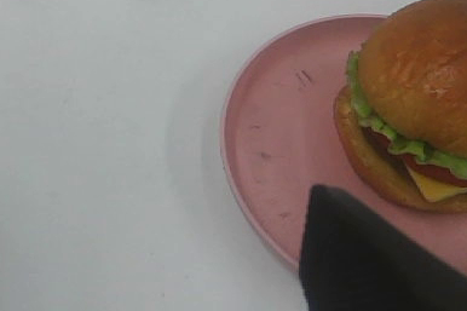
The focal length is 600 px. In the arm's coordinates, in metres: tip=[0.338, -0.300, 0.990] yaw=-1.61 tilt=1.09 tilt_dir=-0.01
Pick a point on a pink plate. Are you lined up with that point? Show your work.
Pink plate: pixel (290, 134)
Going straight down, the gripper lands: below the image
Error right in the image ≈ 0.088 m
Error up in the image ≈ 0.171 m
Image right, in the arm's axes = (cos(yaw), sin(yaw)) = (cos(-1.61), sin(-1.61)) = (-0.039, -0.999)
Image up, in the arm's axes = (-sin(yaw), cos(yaw)) = (0.999, -0.039)
Move = error right * image right + error up * image up = 0.088 * (-0.039, -0.999) + 0.171 * (0.999, -0.039) = (0.167, -0.095) m
New position = tip + move = (0.338, -0.300) + (0.167, -0.095) = (0.505, -0.395) m
Length of the move = sqrt(0.167^2 + (-0.095)^2) = 0.192 m
Lined up (within 0.02 m)? 0.192 >= 0.02, so no
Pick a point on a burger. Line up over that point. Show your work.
Burger: pixel (443, 105)
Going straight down, the gripper lands: below the image
Error right in the image ≈ 0.137 m
Error up in the image ≈ 0.121 m
Image right, in the arm's axes = (cos(yaw), sin(yaw)) = (cos(-1.61), sin(-1.61)) = (-0.039, -0.999)
Image up, in the arm's axes = (-sin(yaw), cos(yaw)) = (0.999, -0.039)
Move = error right * image right + error up * image up = 0.137 * (-0.039, -0.999) + 0.121 * (0.999, -0.039) = (0.116, -0.142) m
New position = tip + move = (0.338, -0.300) + (0.116, -0.142) = (0.454, -0.442) m
Length of the move = sqrt(0.116^2 + (-0.142)^2) = 0.183 m
Already lined up (within 0.02 m)? 0.183 >= 0.02, so no
